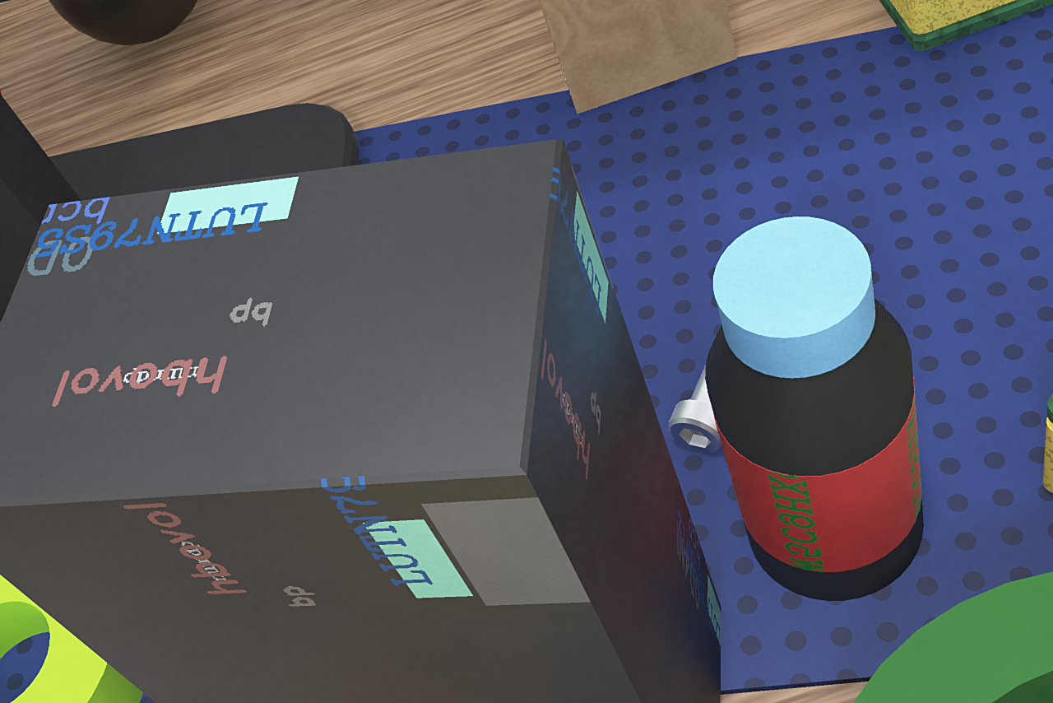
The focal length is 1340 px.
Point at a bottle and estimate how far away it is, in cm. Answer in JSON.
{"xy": [815, 410], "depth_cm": 26.3}
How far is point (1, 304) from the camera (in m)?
0.44
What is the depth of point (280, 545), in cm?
19.0
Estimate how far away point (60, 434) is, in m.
0.19
